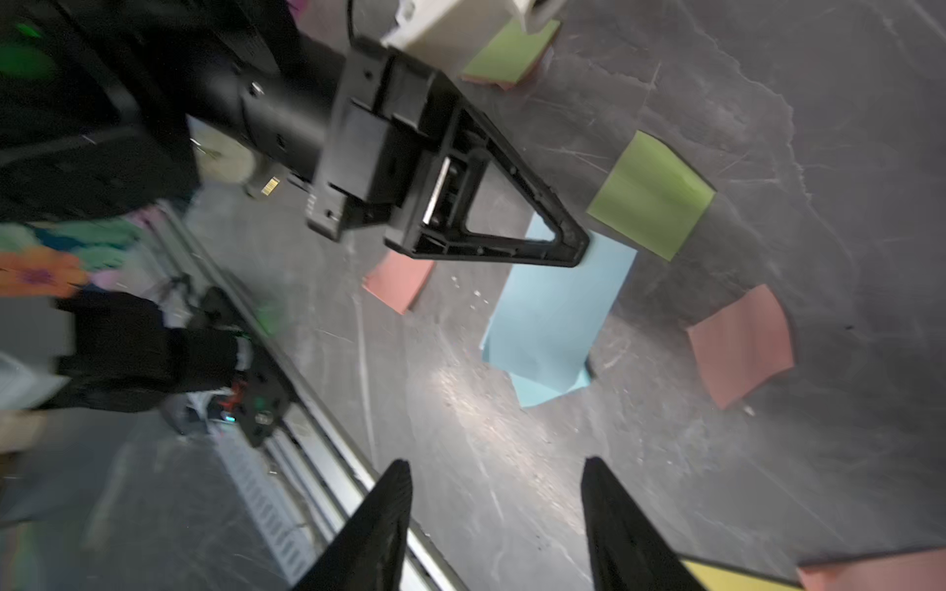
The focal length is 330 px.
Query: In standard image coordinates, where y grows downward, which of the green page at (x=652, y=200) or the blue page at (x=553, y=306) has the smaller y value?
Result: the green page
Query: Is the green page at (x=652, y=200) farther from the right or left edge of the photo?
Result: left
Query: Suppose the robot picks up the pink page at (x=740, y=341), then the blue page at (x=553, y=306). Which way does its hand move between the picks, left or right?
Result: left
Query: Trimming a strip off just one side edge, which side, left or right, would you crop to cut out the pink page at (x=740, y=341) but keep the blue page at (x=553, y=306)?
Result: right
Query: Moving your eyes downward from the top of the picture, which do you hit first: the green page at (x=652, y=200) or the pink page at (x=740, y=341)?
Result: the green page
